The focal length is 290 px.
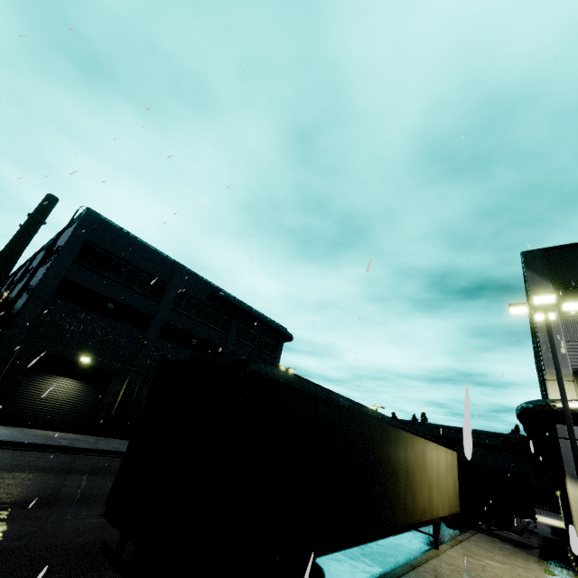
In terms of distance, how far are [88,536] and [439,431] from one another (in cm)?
7253

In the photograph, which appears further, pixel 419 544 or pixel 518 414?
pixel 518 414

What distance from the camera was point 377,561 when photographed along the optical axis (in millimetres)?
9289

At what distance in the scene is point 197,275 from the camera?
2884 cm

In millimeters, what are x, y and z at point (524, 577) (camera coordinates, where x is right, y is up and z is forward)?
(8071, -9899, 9914)

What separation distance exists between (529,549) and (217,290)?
2844 centimetres

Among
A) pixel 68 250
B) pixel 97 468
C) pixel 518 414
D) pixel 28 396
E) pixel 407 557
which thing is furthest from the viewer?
pixel 68 250

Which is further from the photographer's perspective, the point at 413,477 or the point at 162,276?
the point at 162,276

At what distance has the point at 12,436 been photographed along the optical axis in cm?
1445

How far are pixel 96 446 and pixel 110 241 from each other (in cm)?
1467

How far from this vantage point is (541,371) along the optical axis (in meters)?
20.3

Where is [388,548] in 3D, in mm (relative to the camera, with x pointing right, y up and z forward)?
(3723, -9686, 10781)

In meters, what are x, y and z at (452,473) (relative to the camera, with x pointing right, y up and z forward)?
(7.59, -8.55, 13.38)

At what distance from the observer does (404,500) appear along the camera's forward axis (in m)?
8.59

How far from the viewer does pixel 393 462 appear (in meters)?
8.35

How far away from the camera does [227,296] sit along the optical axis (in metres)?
29.8

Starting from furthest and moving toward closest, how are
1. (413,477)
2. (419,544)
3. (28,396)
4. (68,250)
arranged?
(68,250) → (28,396) → (419,544) → (413,477)

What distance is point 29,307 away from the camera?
728 inches

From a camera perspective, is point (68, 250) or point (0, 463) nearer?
point (0, 463)

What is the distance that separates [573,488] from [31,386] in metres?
29.0

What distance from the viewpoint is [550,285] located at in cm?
1561

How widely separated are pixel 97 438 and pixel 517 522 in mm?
35384

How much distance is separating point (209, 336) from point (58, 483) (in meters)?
19.1
